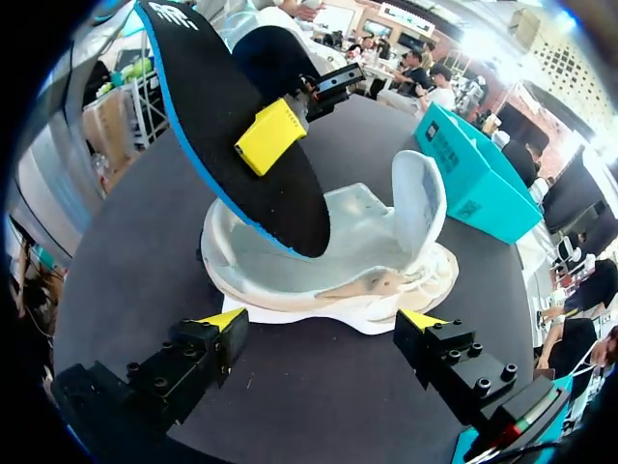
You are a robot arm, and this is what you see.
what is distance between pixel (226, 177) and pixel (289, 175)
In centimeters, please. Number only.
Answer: 5.5
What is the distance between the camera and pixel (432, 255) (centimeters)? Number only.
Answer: 16.6
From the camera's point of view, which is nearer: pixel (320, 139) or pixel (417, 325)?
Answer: pixel (417, 325)
